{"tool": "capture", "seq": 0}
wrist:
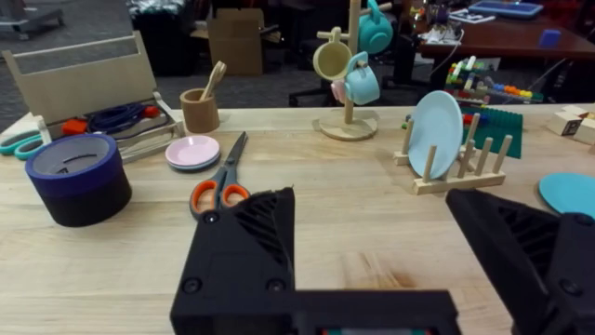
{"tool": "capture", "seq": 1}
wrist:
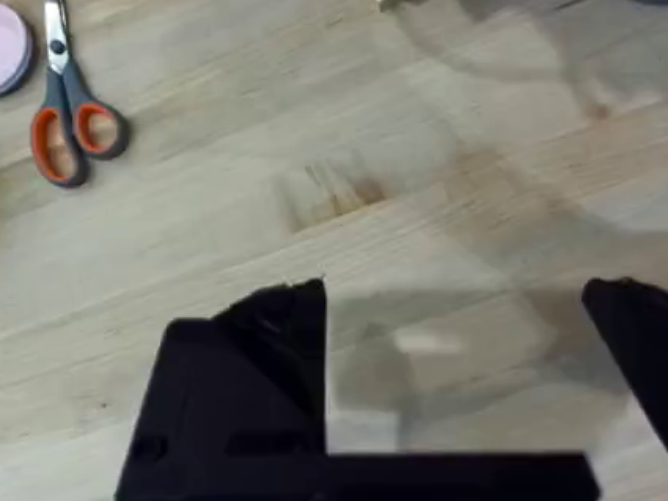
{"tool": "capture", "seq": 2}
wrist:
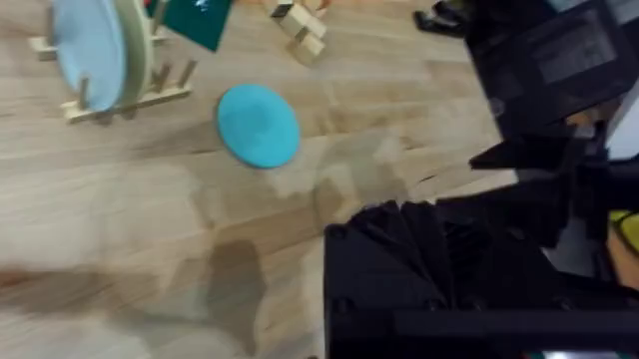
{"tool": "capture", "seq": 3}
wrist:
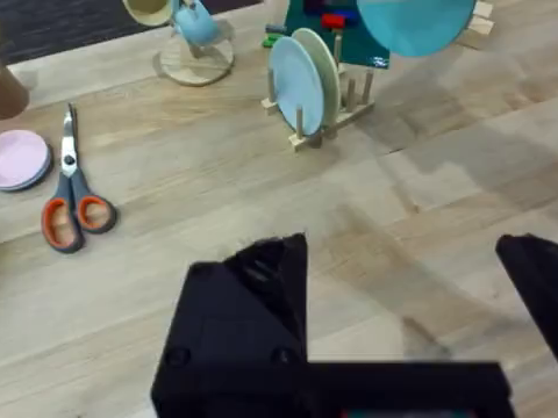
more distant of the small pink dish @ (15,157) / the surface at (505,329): The small pink dish @ (15,157).
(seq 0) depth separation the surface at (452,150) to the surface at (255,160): 4.0 inches.
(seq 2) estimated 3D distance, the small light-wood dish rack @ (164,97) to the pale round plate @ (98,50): 3.7 inches.
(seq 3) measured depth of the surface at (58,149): 21.8 inches.
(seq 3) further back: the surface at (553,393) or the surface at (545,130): The surface at (545,130).
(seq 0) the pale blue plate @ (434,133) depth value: 17.7 inches.
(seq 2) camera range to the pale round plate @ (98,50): 12.0 inches.
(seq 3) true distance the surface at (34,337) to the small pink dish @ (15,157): 8.7 inches.
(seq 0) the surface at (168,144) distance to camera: 21.3 inches.
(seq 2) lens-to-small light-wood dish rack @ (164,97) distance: 15.5 inches.
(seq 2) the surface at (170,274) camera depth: 14.1 inches.
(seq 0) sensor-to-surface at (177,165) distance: 19.0 inches.
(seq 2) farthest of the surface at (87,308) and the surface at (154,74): The surface at (154,74).
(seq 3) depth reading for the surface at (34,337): 17.8 inches.
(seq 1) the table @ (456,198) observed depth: 16.1 inches.
